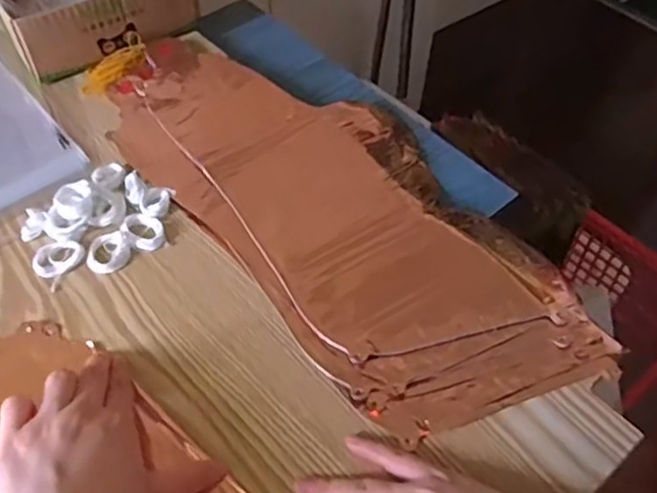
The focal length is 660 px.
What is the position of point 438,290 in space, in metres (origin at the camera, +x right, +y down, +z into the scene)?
(0.084, 0.034, 0.512)

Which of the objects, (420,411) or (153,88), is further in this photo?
(153,88)

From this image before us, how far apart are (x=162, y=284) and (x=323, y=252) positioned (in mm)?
128

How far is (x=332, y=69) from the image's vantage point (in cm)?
70.0

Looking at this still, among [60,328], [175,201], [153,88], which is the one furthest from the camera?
[153,88]

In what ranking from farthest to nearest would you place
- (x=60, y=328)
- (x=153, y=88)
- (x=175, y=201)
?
1. (x=153, y=88)
2. (x=175, y=201)
3. (x=60, y=328)

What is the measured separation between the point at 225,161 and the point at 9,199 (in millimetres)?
185

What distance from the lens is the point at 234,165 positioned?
57.5 cm

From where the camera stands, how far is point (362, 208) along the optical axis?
564 millimetres

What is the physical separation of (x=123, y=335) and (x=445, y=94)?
4.143 feet

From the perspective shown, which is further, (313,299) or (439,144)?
(439,144)

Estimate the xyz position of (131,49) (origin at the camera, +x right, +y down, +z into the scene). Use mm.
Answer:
(-196, -196, 655)

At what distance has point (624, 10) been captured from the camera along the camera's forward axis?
2.174 m

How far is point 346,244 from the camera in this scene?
1.761 ft

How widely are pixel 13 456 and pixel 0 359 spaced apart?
119 mm

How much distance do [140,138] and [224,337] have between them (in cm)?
21.9

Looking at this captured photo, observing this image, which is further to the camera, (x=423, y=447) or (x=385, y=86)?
(x=385, y=86)

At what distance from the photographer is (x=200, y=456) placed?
1.387 ft

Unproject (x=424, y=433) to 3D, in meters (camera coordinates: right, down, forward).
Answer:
(0.063, 0.123, 0.438)

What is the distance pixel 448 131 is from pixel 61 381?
0.673m

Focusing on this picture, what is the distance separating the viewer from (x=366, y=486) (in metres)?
0.399

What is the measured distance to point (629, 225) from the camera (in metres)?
2.599

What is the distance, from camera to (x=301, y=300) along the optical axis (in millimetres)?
498
